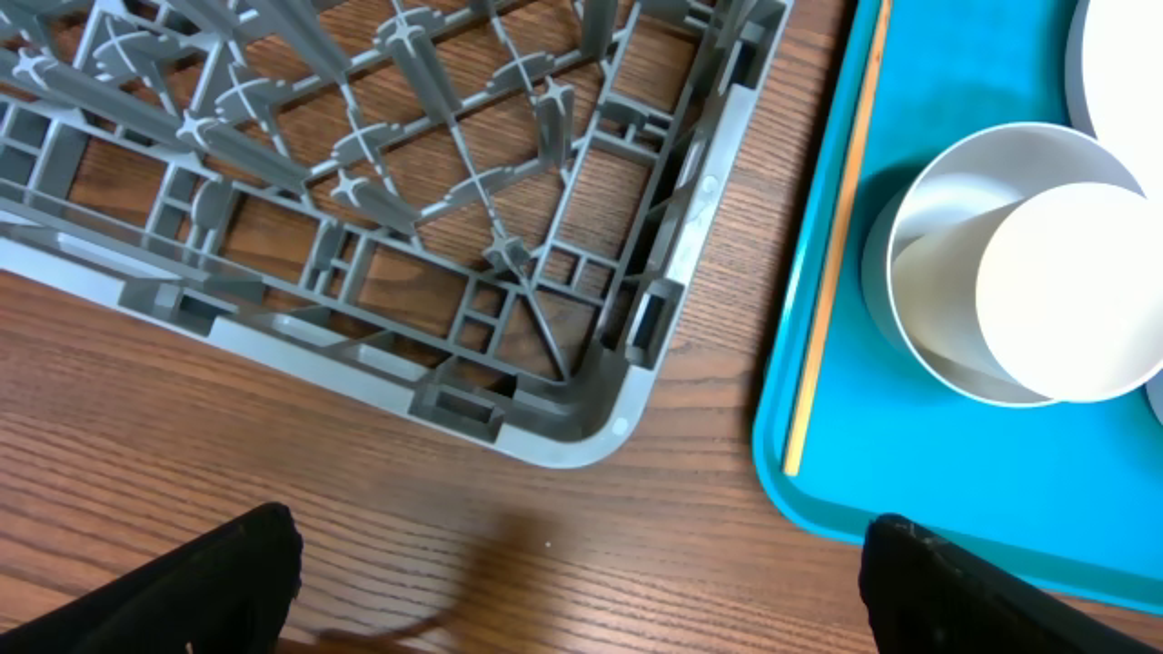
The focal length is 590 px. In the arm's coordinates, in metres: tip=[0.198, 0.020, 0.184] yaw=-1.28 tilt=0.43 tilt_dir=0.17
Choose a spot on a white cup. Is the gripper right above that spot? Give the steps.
White cup: at (1073, 289)
Where the gripper would land: (562, 416)
Gap right in the image ≈ 0.179 m
Gap up in the image ≈ 0.048 m
Image right, in the arm's axes = (cos(yaw), sin(yaw)) = (cos(-1.28), sin(-1.28)) = (0.287, -0.958)
Image up, in the arm's axes = (-sin(yaw), cos(yaw)) = (0.958, 0.287)
Move = gap right * image right + gap up * image up = 0.179 * (0.287, -0.958) + 0.048 * (0.958, 0.287) = (0.097, -0.158) m
New position = tip + move = (0.198, 0.020) + (0.097, -0.158) = (0.295, -0.138) m
Distance to move = sqrt(0.097^2 + (-0.158)^2) = 0.185 m
Lined up (within 0.02 m)? 0.185 >= 0.02, so no
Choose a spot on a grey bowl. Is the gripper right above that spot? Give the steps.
Grey bowl: at (960, 195)
Where the gripper would land: (562, 416)
Gap right in the image ≈ 0.194 m
Gap up in the image ≈ 0.096 m
Image right, in the arm's axes = (cos(yaw), sin(yaw)) = (cos(-1.28), sin(-1.28)) = (0.287, -0.958)
Image up, in the arm's axes = (-sin(yaw), cos(yaw)) = (0.958, 0.287)
Move = gap right * image right + gap up * image up = 0.194 * (0.287, -0.958) + 0.096 * (0.958, 0.287) = (0.148, -0.158) m
New position = tip + move = (0.198, 0.020) + (0.148, -0.158) = (0.346, -0.138) m
Distance to move = sqrt(0.148^2 + (-0.158)^2) = 0.216 m
Lined up (within 0.02 m)? 0.216 >= 0.02, so no
